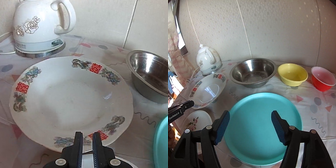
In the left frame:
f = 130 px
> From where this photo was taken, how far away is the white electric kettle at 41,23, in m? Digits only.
0.281
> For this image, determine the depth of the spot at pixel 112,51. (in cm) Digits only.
40.6
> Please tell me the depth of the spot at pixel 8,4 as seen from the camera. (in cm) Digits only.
39.4
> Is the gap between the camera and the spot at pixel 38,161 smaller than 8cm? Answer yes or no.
no
